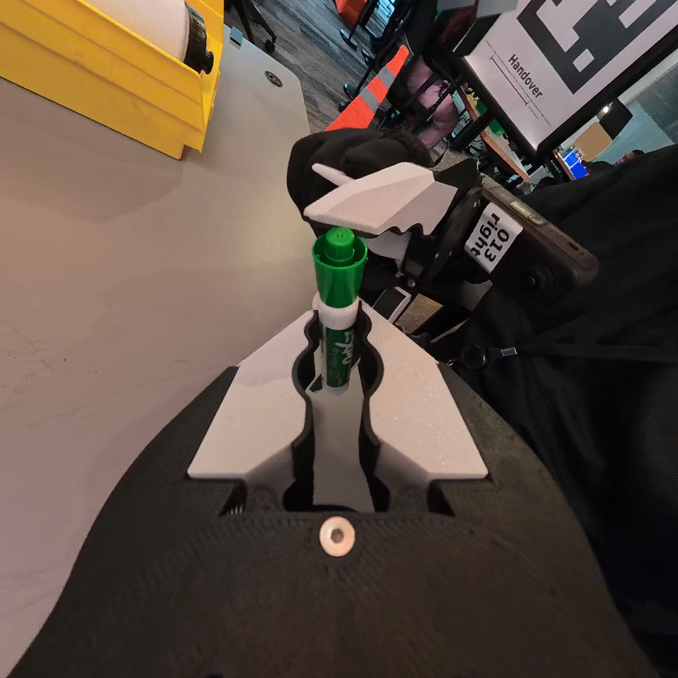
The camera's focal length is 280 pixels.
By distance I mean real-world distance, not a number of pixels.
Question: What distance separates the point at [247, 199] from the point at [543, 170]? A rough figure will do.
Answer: around 4.34 metres

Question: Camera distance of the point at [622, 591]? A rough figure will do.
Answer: around 0.24 metres

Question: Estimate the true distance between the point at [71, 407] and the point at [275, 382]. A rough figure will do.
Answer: around 0.20 metres

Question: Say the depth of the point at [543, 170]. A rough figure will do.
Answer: around 3.38 metres

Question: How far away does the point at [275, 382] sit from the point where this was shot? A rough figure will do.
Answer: around 0.09 metres

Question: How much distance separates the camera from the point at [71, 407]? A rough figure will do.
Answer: around 0.19 metres

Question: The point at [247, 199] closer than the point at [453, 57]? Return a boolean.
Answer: true

